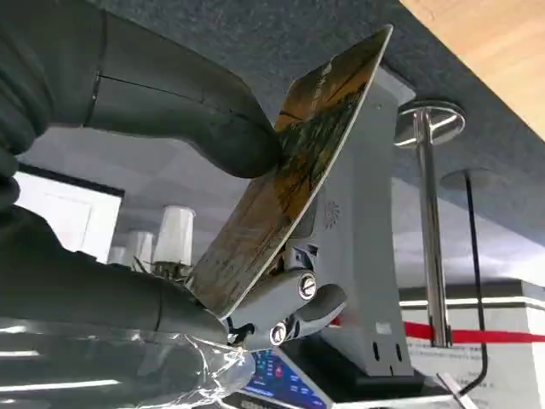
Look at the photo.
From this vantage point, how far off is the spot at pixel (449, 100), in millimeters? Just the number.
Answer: 1467
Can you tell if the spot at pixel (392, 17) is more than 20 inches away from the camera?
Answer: Yes
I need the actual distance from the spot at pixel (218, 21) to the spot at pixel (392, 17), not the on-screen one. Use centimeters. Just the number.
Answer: 54.4
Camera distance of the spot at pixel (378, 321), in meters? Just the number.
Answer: 1.050
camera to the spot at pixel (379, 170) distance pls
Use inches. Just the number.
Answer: 49.8
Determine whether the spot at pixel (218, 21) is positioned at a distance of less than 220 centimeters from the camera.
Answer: Yes
